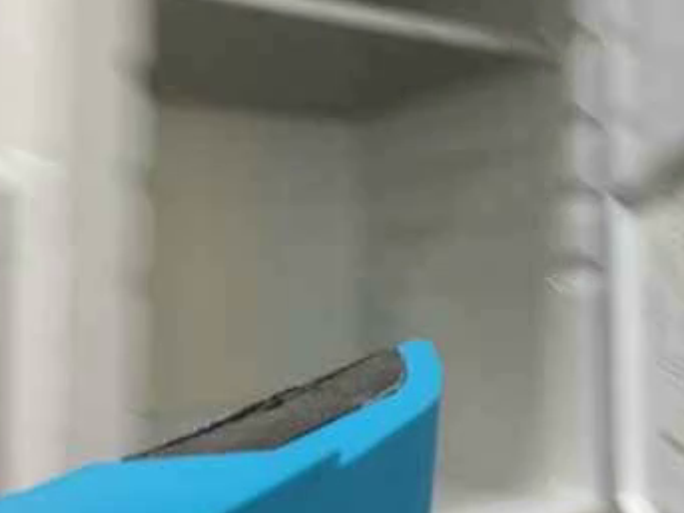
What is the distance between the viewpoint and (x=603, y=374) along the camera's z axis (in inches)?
20.90

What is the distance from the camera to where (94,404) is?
36.2 cm

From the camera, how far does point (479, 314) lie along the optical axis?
0.627 metres

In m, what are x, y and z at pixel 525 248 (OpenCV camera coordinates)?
(0.122, -0.005, 0.590)

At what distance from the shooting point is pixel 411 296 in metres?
0.692

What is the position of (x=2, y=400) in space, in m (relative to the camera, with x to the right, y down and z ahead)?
(-0.138, 0.059, 0.383)

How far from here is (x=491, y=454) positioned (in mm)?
596

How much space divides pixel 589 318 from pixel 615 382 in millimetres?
42

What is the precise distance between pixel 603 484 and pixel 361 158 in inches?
13.18

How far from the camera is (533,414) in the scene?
0.573m

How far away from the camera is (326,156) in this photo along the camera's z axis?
0.736 meters

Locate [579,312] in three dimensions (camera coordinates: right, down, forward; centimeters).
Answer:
(14.6, 3.5, 54.5)

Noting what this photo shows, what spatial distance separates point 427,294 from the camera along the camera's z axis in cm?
67.7

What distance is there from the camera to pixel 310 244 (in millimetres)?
733
